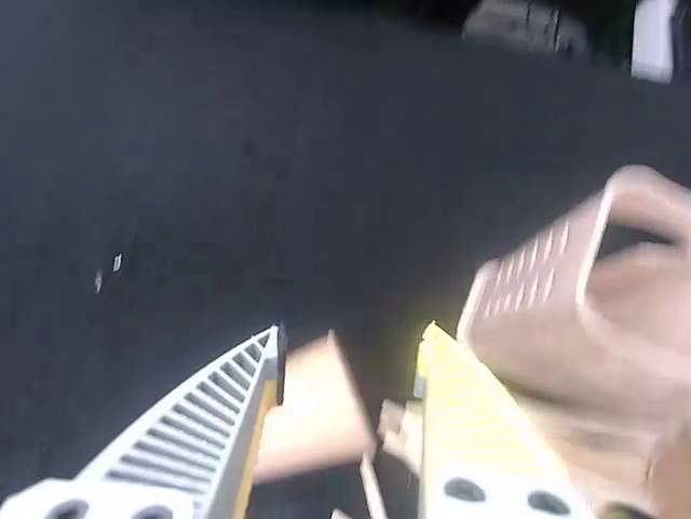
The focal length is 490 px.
depth of the point at 671,160 ... 36.9 cm.
the point at 246,310 z distance from camera ... 33.1 cm.
depth to the point at 271,108 ... 36.9 cm.
viewer distance to the point at 32,92 ... 36.6 cm.
